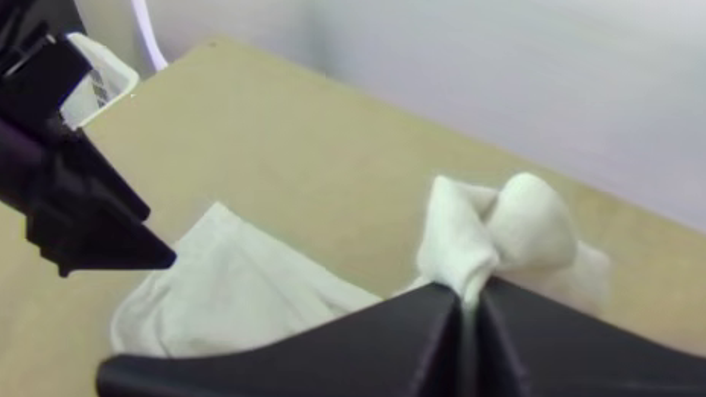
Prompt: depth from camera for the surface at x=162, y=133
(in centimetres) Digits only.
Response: 60.4

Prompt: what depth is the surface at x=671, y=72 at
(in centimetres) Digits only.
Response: 38.4

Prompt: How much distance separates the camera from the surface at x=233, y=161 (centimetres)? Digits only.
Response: 53.8

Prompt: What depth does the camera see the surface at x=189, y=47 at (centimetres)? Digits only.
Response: 101.4

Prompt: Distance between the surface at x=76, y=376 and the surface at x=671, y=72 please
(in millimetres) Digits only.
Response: 579

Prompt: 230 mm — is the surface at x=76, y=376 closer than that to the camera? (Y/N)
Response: N.

